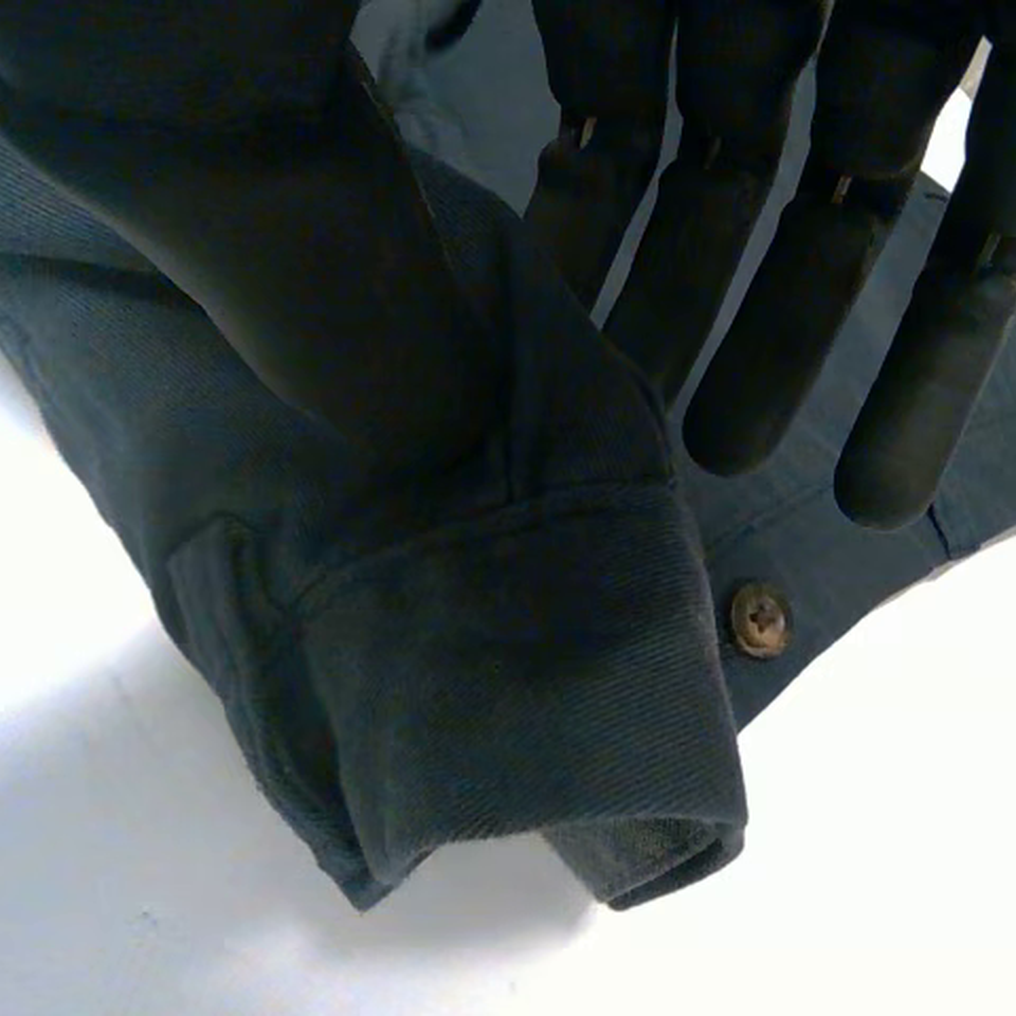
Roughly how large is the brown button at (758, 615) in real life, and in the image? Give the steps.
True span ≈ 2.0 cm
Edge pixels: (758, 585), (758, 657)
Span in pixels = 657 - 585 = 72 px
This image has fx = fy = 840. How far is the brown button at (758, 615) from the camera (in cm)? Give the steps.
Depth = focal length · true span / span in pixels = 840 · 2.0 / 72 = 23.3 cm
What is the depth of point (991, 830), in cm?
23.1
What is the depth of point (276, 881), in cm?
14.2
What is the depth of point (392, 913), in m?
0.147
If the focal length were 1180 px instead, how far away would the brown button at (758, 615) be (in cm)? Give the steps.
Depth = focal length · true span / span in pixels = 1180 · 2.0 / 72 = 32.8 cm
